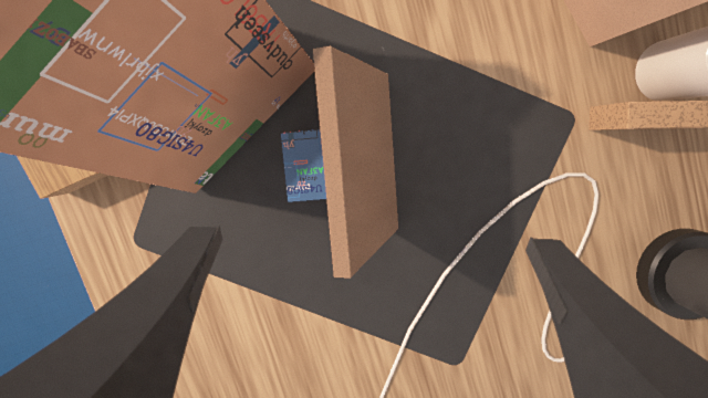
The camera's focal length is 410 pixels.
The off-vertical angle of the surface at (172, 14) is 21 deg.
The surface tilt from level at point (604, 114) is 90 deg.
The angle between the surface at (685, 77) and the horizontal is 90 deg.
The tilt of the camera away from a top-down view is 8 deg.
